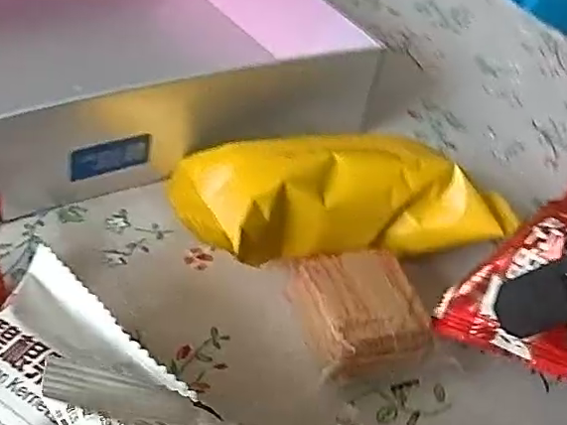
Splitting the image down the middle, would the left piece hold less or more of the shallow pink box at (40, 59) than the right piece?
Answer: More
If the image were rotated 180 degrees, which side would the shallow pink box at (40, 59) be on, left or right?
Answer: Right
